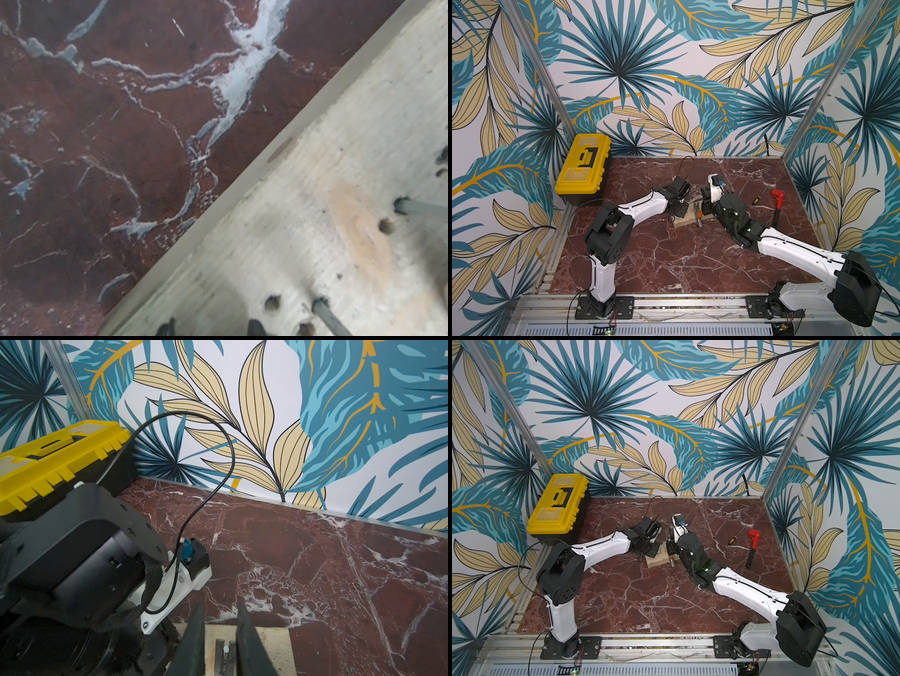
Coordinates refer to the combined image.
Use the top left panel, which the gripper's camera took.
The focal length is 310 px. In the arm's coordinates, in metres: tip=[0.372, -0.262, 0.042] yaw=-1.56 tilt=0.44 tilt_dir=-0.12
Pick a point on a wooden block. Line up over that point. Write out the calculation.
Wooden block: pixel (416, 110)
Spot straight below the gripper: (209, 327)
Error right in the image ≈ 0.067 m
Error up in the image ≈ 0.063 m
Image right, in the arm's axes = (cos(yaw), sin(yaw)) = (cos(-1.56), sin(-1.56)) = (0.011, -1.000)
Image up, in the arm's axes = (-sin(yaw), cos(yaw)) = (1.000, 0.011)
Move = error right × image right + error up × image up = 0.067 × (0.011, -1.000) + 0.063 × (1.000, 0.011) = (0.064, -0.066) m
New position = tip + move = (0.372, -0.262) + (0.064, -0.066) = (0.436, -0.328) m
Distance to move = √(0.064² + (-0.066)²) = 0.092 m
Lined up already (within 0.02 m)? 0.092 ≥ 0.02, so no
